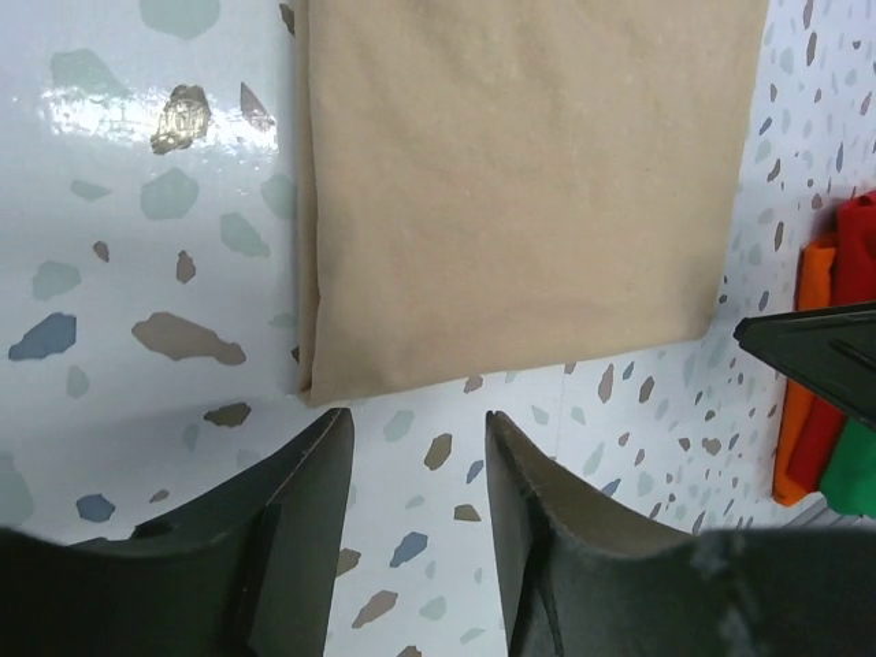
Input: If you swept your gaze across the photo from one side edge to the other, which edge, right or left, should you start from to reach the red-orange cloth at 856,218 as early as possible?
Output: Right.
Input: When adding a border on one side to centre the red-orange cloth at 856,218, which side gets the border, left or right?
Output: Right.
